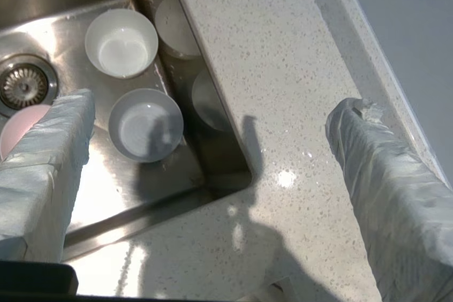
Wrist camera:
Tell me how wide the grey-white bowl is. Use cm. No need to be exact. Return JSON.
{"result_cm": 13}
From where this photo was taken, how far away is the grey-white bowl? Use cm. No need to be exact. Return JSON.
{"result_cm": 62}
